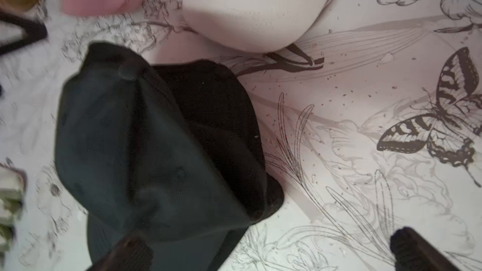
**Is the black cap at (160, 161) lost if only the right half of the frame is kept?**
yes

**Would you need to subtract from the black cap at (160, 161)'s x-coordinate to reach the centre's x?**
no

